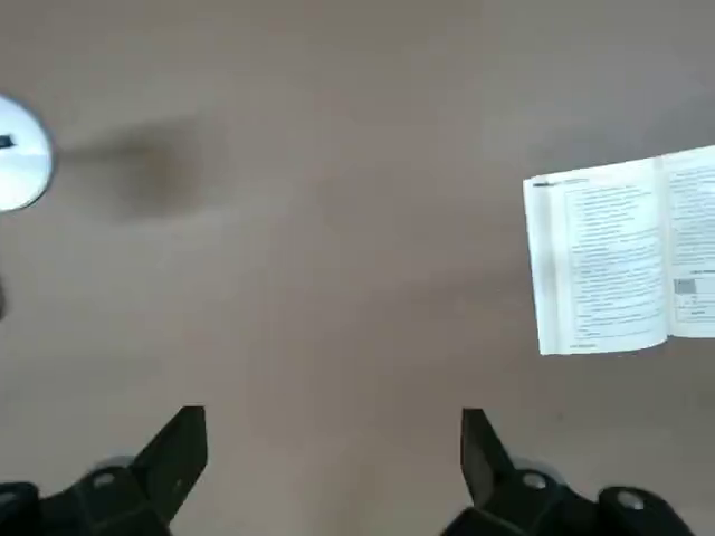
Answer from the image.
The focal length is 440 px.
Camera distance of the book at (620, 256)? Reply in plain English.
The depth of the book at (620, 256) is 53.4 cm.
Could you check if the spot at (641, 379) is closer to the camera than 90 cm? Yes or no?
yes
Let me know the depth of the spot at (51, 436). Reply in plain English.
The z-distance from the camera to the spot at (51, 436) is 60.3 cm.
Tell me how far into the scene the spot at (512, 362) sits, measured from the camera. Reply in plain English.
The spot at (512, 362) sits 59.2 cm from the camera.
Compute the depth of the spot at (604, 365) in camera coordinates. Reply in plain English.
Relative to the camera, the spot at (604, 365) sits at a depth of 59.5 cm.
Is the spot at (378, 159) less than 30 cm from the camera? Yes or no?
no
